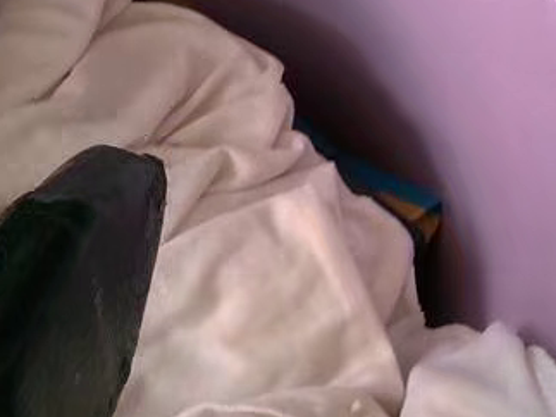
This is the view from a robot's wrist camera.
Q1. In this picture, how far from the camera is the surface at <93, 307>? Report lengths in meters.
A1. The depth is 0.078 meters.

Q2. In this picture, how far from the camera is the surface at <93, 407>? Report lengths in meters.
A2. The depth is 0.083 meters.

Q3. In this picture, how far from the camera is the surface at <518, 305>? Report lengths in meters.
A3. The depth is 0.238 meters.

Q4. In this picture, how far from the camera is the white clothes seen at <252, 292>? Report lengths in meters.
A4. The depth is 0.232 meters.

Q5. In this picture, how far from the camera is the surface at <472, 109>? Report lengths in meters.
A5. The depth is 0.258 meters.

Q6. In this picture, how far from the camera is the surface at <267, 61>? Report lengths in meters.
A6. The depth is 0.285 meters.

